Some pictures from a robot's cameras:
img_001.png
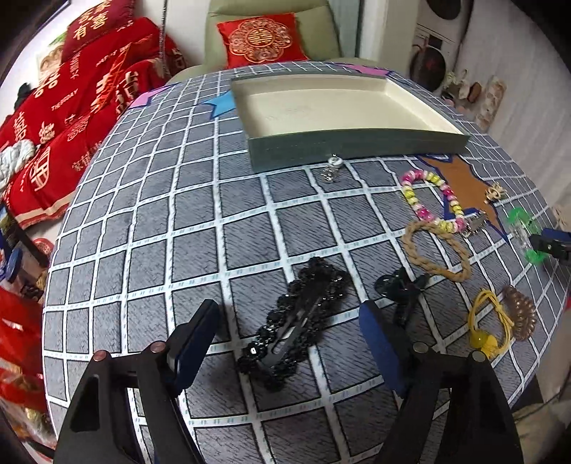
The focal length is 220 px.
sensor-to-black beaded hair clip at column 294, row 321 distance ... 11.3 centimetres
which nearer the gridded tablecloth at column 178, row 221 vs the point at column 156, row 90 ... the gridded tablecloth at column 178, row 221
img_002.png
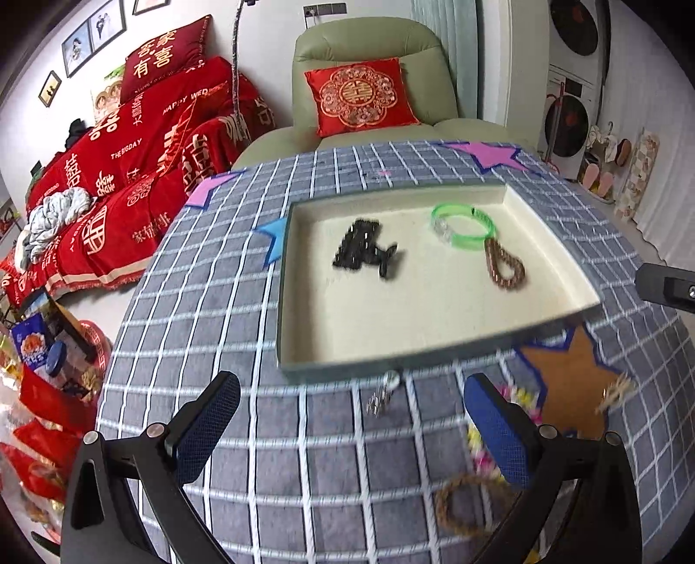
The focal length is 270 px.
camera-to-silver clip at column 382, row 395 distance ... 18.3 centimetres
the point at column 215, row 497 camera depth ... 13.8 centimetres
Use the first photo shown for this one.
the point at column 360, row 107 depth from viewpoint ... 26.4 centimetres
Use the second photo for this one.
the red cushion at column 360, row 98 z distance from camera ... 86.1 centimetres
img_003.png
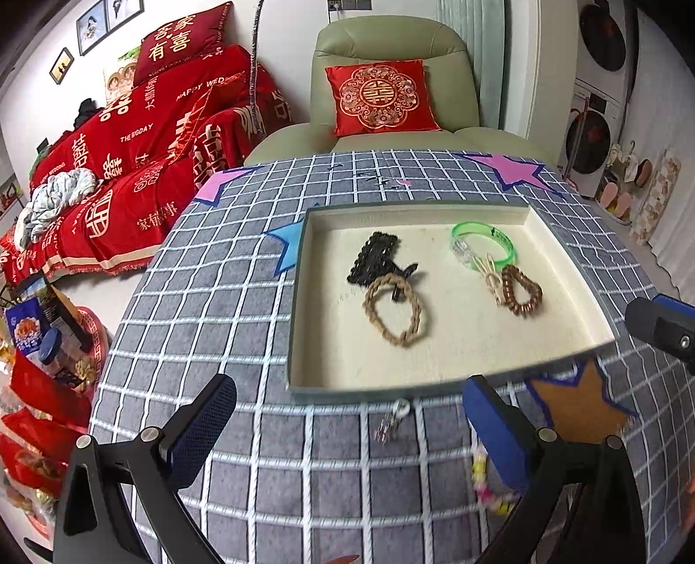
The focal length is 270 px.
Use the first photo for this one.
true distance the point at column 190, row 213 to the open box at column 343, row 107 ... 24.9 centimetres
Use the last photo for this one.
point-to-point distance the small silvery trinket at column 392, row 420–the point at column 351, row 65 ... 133.0 centimetres
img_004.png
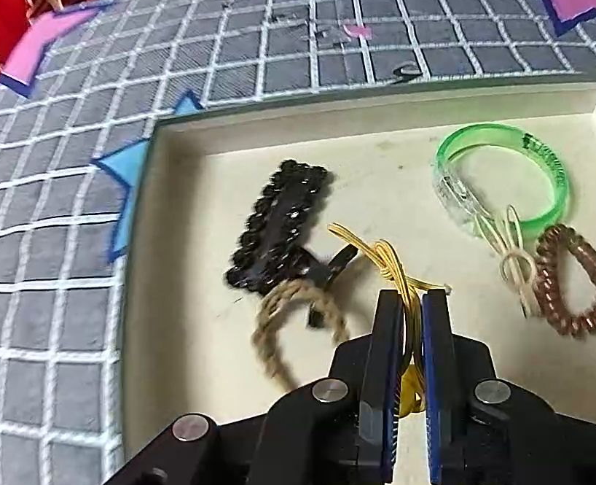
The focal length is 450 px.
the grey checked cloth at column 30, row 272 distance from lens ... 25.2 centimetres
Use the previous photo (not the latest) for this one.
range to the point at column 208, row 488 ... 14.1 centimetres
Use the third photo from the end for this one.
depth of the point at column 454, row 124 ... 86.8 centimetres
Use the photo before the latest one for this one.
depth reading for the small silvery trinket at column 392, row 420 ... 17.4 centimetres
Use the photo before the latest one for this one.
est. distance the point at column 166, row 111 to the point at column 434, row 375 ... 180.0 centimetres
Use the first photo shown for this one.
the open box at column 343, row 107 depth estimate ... 26.0 centimetres
